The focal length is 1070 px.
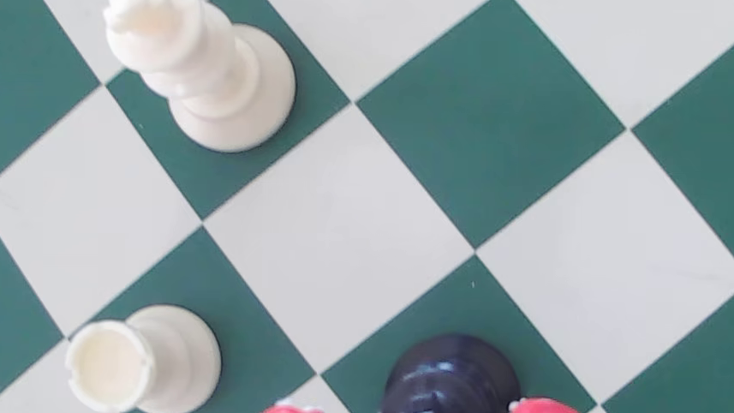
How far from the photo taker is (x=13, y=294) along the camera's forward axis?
20.9 cm

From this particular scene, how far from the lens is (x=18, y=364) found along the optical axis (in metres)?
0.21

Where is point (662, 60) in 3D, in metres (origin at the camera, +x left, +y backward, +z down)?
(-0.057, -0.197, -0.028)

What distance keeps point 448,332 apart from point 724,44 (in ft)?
0.26

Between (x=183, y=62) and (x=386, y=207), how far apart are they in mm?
56

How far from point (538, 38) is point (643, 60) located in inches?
0.82

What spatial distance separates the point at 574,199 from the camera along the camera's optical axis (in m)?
0.20

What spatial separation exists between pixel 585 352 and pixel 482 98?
52mm

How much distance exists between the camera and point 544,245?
19.6cm

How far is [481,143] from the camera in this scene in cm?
20.0

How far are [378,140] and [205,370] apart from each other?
2.15 inches

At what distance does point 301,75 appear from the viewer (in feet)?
0.68

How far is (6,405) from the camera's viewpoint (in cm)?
20.6

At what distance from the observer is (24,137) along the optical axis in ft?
0.70

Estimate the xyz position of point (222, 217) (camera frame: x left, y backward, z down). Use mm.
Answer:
(28, -205, 2)

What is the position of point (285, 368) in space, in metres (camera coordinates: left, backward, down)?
(0.016, -0.199, 0.031)

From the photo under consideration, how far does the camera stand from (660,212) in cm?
19.3

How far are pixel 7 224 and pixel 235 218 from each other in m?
0.05
